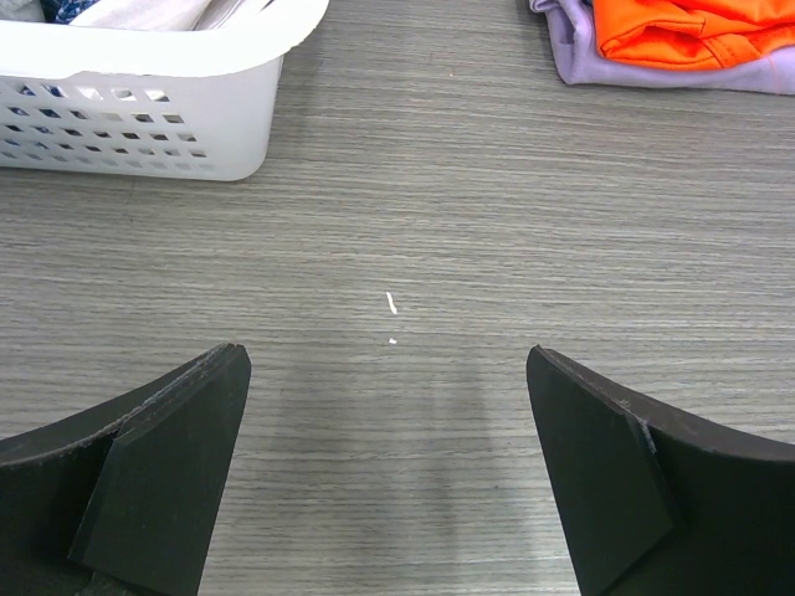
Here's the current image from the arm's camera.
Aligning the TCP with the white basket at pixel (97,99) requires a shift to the left.
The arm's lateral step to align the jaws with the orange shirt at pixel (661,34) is 14 centimetres to the right.
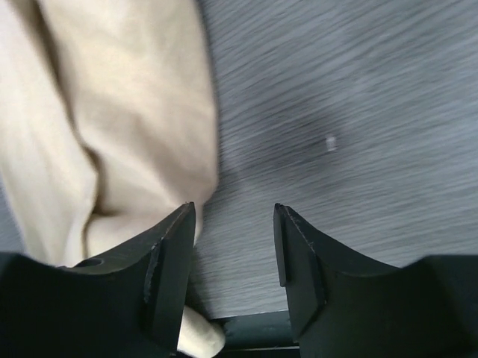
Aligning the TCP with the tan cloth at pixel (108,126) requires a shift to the left.
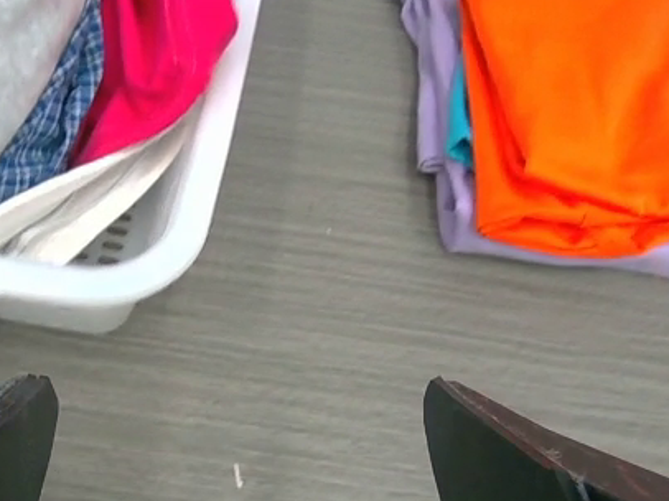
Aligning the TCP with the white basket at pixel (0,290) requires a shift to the left.
